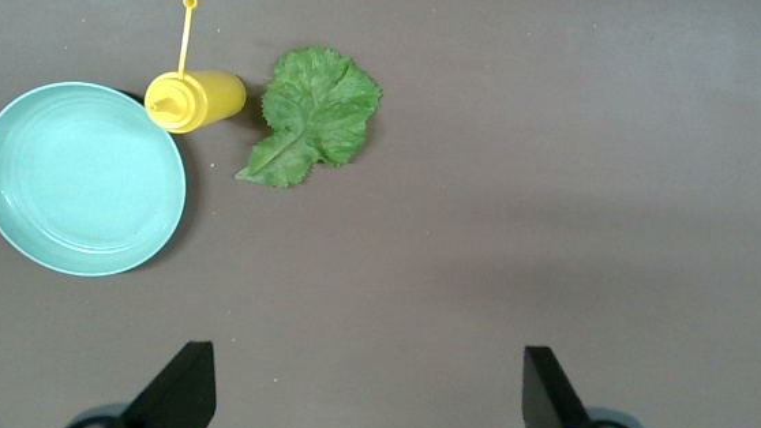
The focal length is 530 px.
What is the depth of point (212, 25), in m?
0.53
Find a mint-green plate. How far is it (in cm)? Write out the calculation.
Pixel: (82, 180)
Edge pixels: (8, 106), (155, 253)
Size in pixels = √((155 − 8)² + (253 − 106)²) = 208 px
True size ≈ 19.9 cm
Distance = focal length × true size ÷ size in pixels = 530 × 19.9 ÷ 208 = 50.7 cm
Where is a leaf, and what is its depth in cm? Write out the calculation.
Pixel: (318, 101)
Edge pixels: (291, 185), (337, 53)
Size in pixels = √((337 − 291)² + (185 − 53)²) = 140 px
True size ≈ 14.4 cm
Distance = focal length × true size ÷ size in pixels = 530 × 14.4 ÷ 140 = 54.5 cm
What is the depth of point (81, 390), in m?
0.58
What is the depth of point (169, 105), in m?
0.39
